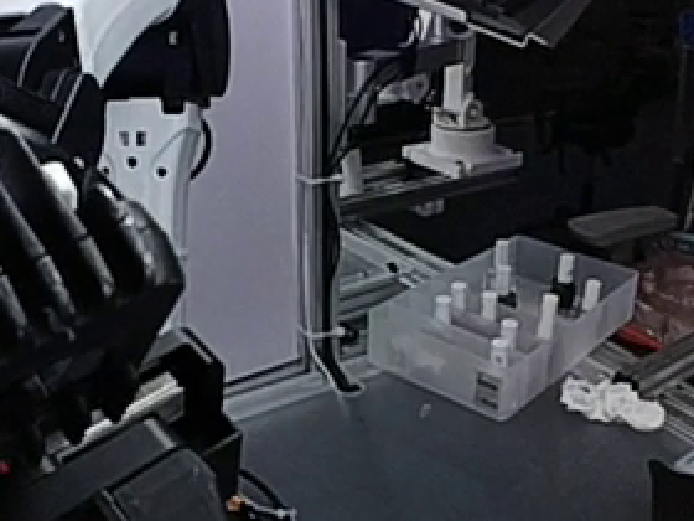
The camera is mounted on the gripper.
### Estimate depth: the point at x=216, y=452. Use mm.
The point at x=216, y=452 sits about 181 mm away.

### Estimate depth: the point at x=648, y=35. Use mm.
The point at x=648, y=35 sits about 3787 mm away.

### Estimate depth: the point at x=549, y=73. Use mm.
The point at x=549, y=73 sits about 3356 mm away.

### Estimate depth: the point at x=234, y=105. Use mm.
The point at x=234, y=105 sits about 717 mm away.

